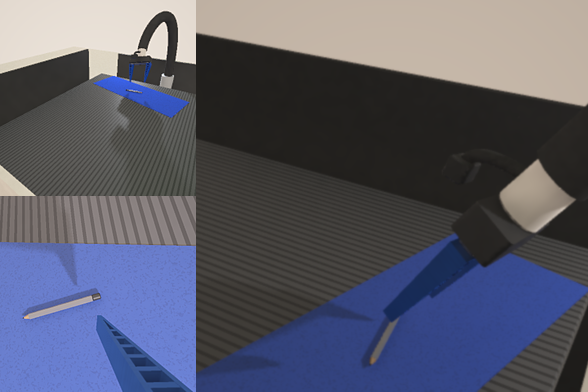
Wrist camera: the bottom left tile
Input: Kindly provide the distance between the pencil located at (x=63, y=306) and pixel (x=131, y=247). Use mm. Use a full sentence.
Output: The straight-line distance between the pencil located at (x=63, y=306) and pixel (x=131, y=247) is 124 mm.
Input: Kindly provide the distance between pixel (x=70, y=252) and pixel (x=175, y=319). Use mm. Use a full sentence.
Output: The straight-line distance between pixel (x=70, y=252) and pixel (x=175, y=319) is 158 mm.
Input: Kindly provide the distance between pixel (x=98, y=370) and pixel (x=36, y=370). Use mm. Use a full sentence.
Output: The straight-line distance between pixel (x=98, y=370) and pixel (x=36, y=370) is 77 mm.
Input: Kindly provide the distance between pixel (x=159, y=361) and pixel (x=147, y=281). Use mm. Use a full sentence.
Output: The straight-line distance between pixel (x=159, y=361) and pixel (x=147, y=281) is 95 mm.
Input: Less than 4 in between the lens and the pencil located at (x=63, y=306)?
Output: No.
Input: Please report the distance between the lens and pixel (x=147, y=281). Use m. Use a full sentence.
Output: The estimated depth of pixel (x=147, y=281) from the camera is 0.218 m.
